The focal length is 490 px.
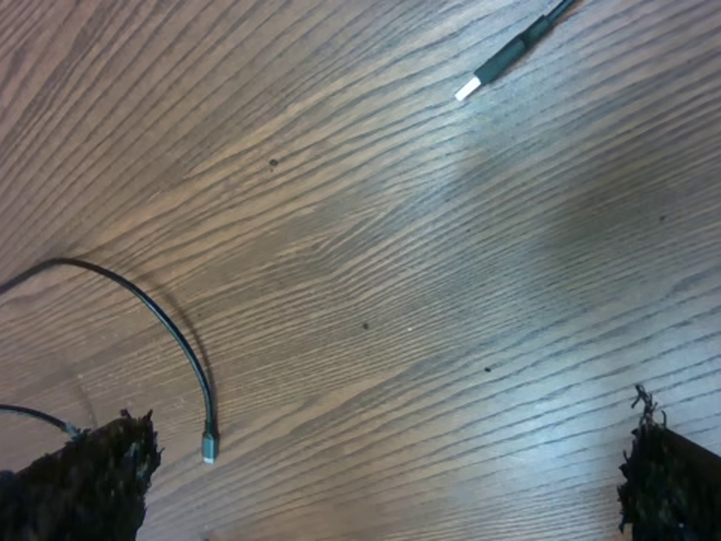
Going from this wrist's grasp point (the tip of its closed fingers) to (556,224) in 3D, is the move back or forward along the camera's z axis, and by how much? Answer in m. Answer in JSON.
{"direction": "forward", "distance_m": 0.141}

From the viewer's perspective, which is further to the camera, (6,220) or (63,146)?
(6,220)

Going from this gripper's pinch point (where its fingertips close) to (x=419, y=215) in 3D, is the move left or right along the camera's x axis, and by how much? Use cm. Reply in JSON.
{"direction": "right", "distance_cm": 2.5}

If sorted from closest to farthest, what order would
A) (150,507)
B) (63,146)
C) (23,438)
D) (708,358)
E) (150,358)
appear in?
(708,358) → (63,146) → (150,358) → (150,507) → (23,438)

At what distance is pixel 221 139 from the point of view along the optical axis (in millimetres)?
288

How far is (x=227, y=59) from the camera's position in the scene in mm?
270

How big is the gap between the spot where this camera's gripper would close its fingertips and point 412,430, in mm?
227

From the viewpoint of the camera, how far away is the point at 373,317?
0.957ft

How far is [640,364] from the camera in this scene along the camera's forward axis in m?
0.24

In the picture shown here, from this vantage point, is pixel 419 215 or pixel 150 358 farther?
pixel 150 358

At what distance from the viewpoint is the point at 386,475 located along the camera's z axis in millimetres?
330

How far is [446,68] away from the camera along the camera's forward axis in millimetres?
230

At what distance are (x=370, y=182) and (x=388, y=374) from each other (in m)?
0.12

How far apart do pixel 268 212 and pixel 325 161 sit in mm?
49

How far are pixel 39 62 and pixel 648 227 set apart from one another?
36.7 centimetres

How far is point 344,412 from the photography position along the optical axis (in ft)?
1.06

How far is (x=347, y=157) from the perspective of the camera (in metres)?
0.26

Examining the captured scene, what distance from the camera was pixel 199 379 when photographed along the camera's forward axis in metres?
0.35

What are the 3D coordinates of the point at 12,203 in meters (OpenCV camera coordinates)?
(-0.250, -0.048, 0.368)

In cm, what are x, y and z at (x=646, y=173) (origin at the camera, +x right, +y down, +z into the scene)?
(13.2, -4.5, 21.4)

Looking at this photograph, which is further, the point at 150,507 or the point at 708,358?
the point at 150,507

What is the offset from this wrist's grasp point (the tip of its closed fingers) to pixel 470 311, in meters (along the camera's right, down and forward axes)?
(0.055, -0.012, 0.173)

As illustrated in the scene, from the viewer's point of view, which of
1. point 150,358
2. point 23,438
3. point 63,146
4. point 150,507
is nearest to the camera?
point 63,146

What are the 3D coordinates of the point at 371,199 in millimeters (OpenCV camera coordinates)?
(7, -39, 267)

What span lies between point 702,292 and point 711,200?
0.146 feet

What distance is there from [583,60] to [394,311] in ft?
0.53

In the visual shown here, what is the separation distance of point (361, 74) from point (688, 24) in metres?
0.15
